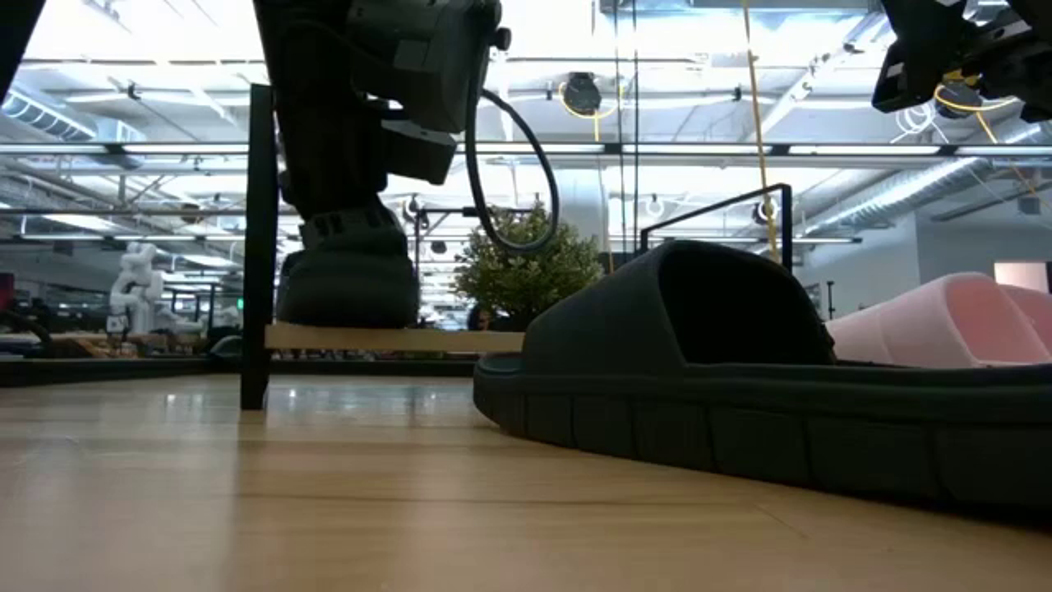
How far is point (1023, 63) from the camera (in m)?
0.34
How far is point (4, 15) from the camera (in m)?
0.37
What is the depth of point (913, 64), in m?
0.36
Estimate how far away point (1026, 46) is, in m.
0.33
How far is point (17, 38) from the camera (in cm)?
38.0
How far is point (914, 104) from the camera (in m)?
0.39
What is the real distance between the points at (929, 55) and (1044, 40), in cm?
6.0
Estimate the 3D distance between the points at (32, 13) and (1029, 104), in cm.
69.9
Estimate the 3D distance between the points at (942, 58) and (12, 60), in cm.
64.0
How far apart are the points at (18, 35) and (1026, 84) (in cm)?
67.4
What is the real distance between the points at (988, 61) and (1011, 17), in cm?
2.8
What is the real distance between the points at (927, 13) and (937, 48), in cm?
2.3
